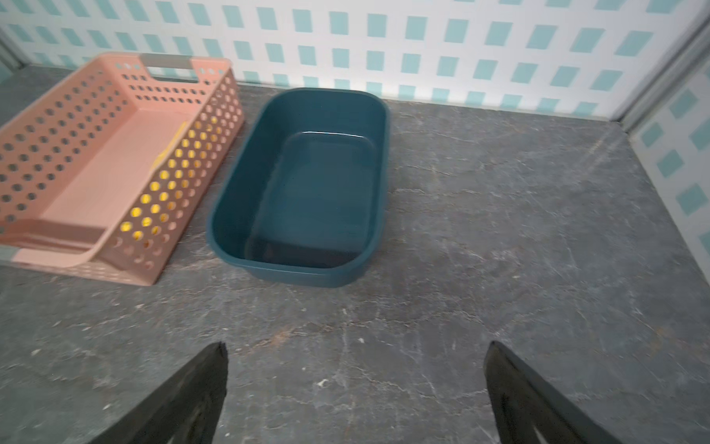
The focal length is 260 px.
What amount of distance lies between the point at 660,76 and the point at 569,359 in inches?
16.32

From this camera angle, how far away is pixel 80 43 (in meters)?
0.51

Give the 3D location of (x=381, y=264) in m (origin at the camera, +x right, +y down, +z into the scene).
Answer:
(0.029, 0.044, 0.292)

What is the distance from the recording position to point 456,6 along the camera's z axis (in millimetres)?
362

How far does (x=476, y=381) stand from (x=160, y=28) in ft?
2.25

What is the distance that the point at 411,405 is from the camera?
0.746ft

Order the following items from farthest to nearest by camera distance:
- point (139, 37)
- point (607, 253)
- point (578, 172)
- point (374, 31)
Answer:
1. point (139, 37)
2. point (374, 31)
3. point (578, 172)
4. point (607, 253)

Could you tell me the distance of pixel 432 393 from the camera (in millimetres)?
231

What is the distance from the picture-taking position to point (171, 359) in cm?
24.8

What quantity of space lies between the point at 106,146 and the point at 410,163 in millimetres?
450

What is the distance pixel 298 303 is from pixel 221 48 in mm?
464

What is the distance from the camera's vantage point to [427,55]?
1.378 ft

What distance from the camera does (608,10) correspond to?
0.33 m

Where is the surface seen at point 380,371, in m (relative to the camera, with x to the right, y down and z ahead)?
(0.022, 0.125, 0.241)

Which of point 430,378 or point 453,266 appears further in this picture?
point 453,266

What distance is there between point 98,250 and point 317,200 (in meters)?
0.21

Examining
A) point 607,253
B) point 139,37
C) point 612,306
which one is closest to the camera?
point 612,306

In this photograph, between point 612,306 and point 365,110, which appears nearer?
point 612,306

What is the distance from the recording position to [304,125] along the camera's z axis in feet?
1.25

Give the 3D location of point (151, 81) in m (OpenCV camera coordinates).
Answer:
(-0.312, -0.201, 0.394)

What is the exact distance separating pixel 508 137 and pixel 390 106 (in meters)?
0.19

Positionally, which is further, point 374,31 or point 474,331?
point 374,31

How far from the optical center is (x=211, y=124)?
333mm
